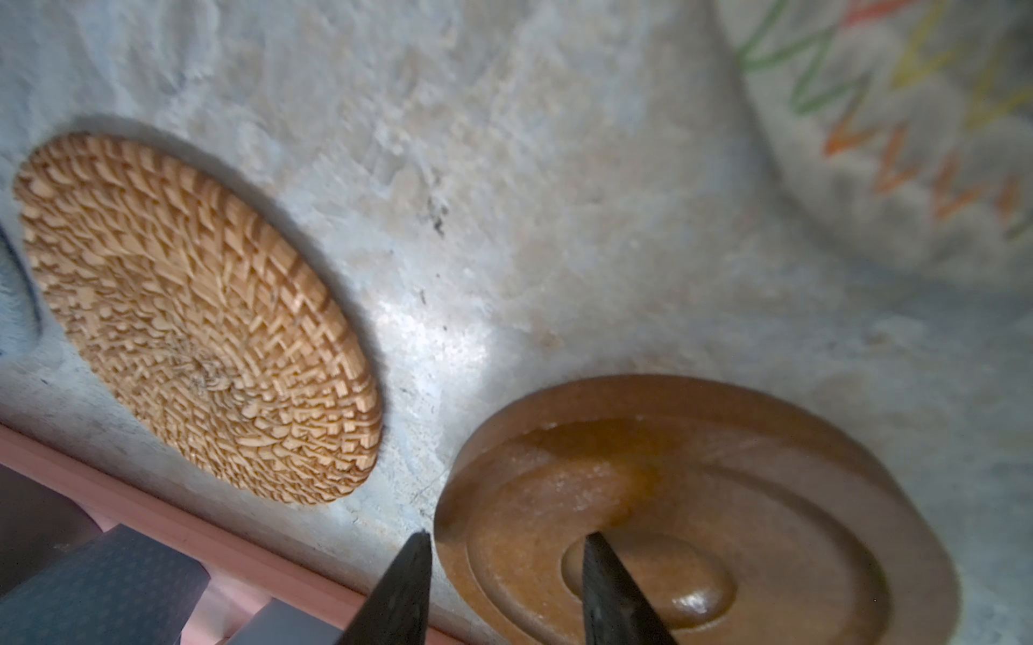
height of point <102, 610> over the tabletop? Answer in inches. 1.4
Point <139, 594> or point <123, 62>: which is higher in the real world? point <139, 594>
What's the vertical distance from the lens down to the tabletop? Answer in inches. 2.5
